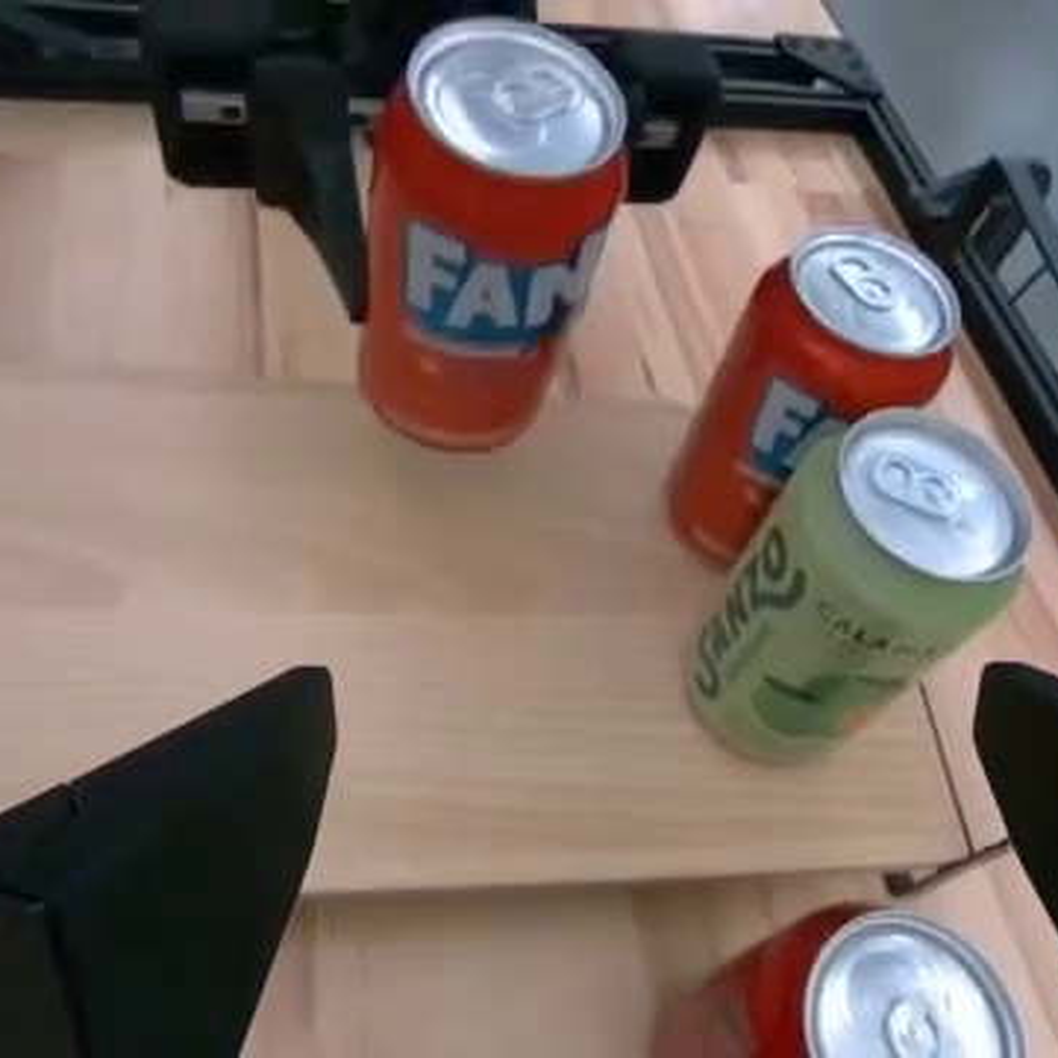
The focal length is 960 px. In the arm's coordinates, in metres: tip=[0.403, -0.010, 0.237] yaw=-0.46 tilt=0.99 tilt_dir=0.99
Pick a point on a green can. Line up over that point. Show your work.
Green can: at (874, 574)
Going straight down, the gripper lands at: (471, 1027)
Gap right in the picture ≈ 0.082 m
Gap up in the picture ≈ 0.083 m
Picture right, in the arm's axes = (cos(yaw), sin(yaw)) = (cos(-0.46), sin(-0.46)) = (0.896, -0.444)
Picture up, in the arm's axes = (-sin(yaw), cos(yaw)) = (0.444, 0.896)
Move = gap right × picture right + gap up × picture up = 0.082 × (0.896, -0.444) + 0.083 × (0.444, 0.896) = (0.110, 0.038) m
Goal = tip + move = (0.403, -0.010) + (0.110, 0.038) = (0.513, 0.028) m
Length of the move = √(0.110² + 0.038²) = 0.116 m
Lined up already (within 0.02 m)? 0.116 ≥ 0.02, so no
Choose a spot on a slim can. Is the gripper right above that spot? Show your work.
Slim can: at (862, 985)
Going straight down, the gripper lands at: (471, 1027)
Gap right in the picture ≈ 0.079 m
Gap up in the picture ≈ -0.007 m (as if seen from straight overhead; perspective puts the point's pixel above the landing spot)
Picture right, in the arm's axes = (cos(yaw), sin(yaw)) = (cos(-0.46), sin(-0.46)) = (0.896, -0.444)
Picture up, in the arm's axes = (-sin(yaw), cos(yaw)) = (0.444, 0.896)
Move = gap right × picture right + gap up × picture up = 0.079 × (0.896, -0.444) + (-0.007) × (0.444, 0.896) = (0.068, -0.041) m
Goal = tip + move = (0.403, -0.010) + (0.068, -0.041) = (0.471, -0.051) m
Length of the move = √(0.068² + (-0.041)²) = 0.079 m
Lined up (within 0.02 m)? 0.079 ≥ 0.02, so no
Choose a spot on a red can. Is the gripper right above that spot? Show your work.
Red can: at (504, 166)
Going straight down, the gripper lands at: (471, 1027)
Gap right in the picture ≈ -0.022 m (as if seen from straight overhead; perspective puts the point's pixel right of the landing spot)
Gap up in the picture ≈ 0.144 m
Picture right, in the arm's axes = (cos(yaw), sin(yaw)) = (cos(-0.46), sin(-0.46)) = (0.896, -0.444)
Picture up, in the arm's axes = (-sin(yaw), cos(yaw)) = (0.444, 0.896)
Move = gap right × picture right + gap up × picture up = -0.022 × (0.896, -0.444) + 0.144 × (0.444, 0.896) = (0.044, 0.139) m
Goal = tip + move = (0.403, -0.010) + (0.044, 0.139) = (0.447, 0.129) m
Length of the move = √(0.044² + 0.139²) = 0.146 m
Lined up (within 0.02 m)? 0.146 ≥ 0.02, so no
